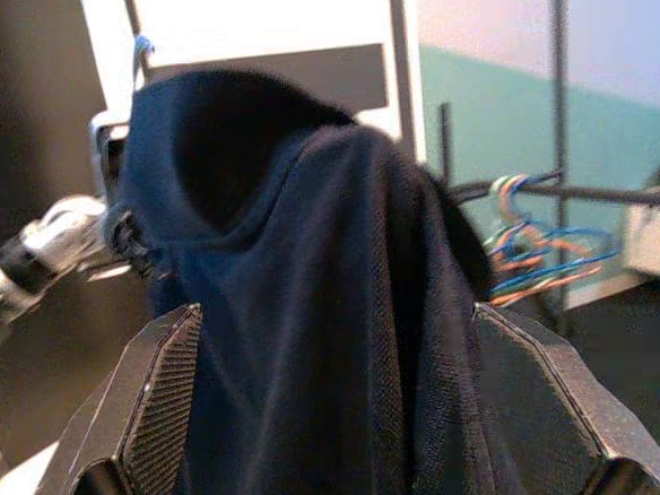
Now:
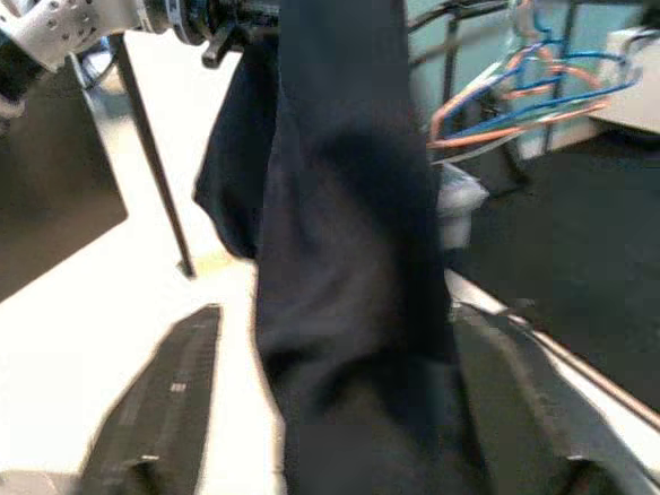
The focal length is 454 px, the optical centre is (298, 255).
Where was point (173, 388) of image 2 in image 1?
on the gripper
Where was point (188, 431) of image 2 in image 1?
on the gripper
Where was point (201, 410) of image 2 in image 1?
on the gripper
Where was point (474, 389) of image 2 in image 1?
on the gripper
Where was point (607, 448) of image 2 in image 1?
on the gripper
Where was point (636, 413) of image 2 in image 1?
out of view
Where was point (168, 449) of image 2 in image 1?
on the gripper
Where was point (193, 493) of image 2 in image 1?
on the gripper
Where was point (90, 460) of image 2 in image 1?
on the gripper
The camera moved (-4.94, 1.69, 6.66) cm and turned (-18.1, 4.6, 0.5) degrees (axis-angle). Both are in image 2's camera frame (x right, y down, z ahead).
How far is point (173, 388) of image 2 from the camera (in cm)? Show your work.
Same point in image 1: it moves with the camera, so can't triangulate
Depth by eye ≈ 8.1 cm
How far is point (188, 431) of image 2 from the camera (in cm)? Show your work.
Same point in image 1: it moves with the camera, so can't triangulate
Depth by eye ≈ 7.8 cm
